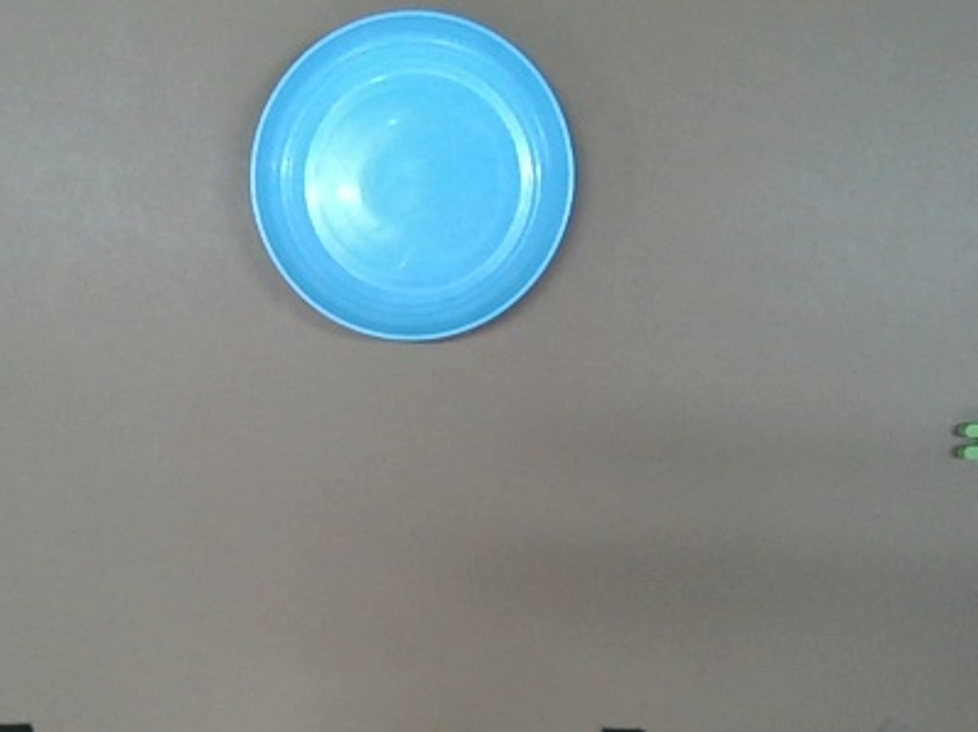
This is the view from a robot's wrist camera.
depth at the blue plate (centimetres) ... 60.6
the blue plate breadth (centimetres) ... 20.1
